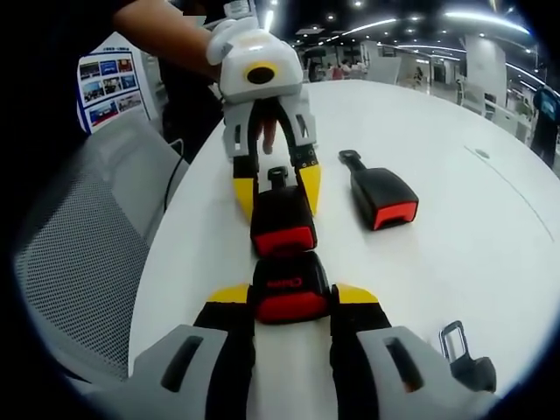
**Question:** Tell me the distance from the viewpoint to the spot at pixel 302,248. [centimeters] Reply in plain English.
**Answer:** In this image, the depth of the spot at pixel 302,248 is roughly 13.7 cm.

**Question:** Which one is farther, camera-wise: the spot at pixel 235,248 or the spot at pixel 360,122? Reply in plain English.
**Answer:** Seen from the camera, of the spot at pixel 235,248 and the spot at pixel 360,122 the further one is the spot at pixel 360,122.

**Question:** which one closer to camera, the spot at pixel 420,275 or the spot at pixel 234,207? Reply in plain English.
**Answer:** Looking at the spot at pixel 420,275 and the spot at pixel 234,207, the camera sits closer to the spot at pixel 420,275.

